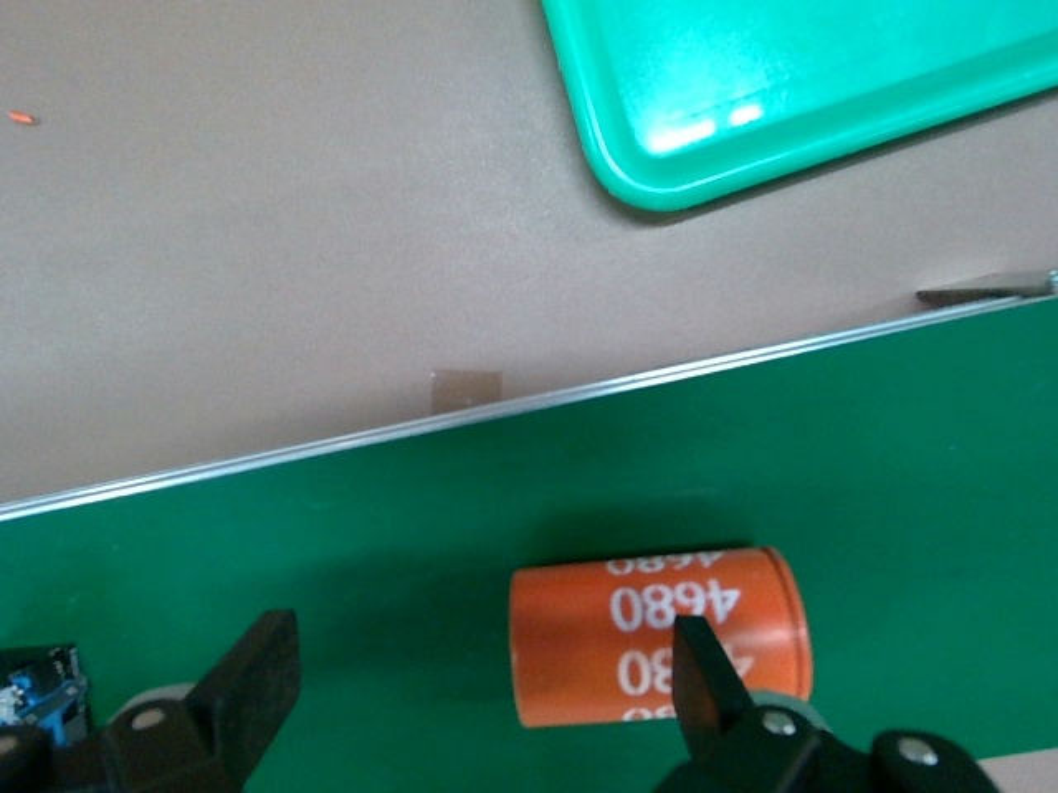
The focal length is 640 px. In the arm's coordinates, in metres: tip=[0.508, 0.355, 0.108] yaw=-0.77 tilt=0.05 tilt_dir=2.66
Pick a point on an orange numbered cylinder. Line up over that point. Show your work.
Orange numbered cylinder: at (589, 623)
Spot straight below the gripper: (505, 564)
Offset right in the picture ≈ 0.025 m
Offset up in the picture ≈ -0.005 m
Picture right, in the arm's axes = (cos(yaw), sin(yaw)) = (cos(-0.77), sin(-0.77)) = (0.718, -0.696)
Picture up, in the arm's axes = (-sin(yaw), cos(yaw)) = (0.696, 0.718)
Move = offset right * picture right + offset up * picture up = 0.025 * (0.718, -0.696) + (-0.005) * (0.696, 0.718) = (0.014, -0.021) m
Goal = tip + move = (0.508, 0.355) + (0.014, -0.021) = (0.522, 0.334) m
Length of the move = sqrt(0.014^2 + (-0.021)^2) = 0.025 m
Lined up before moving (within 0.02 m)? 0.025 >= 0.02, so no
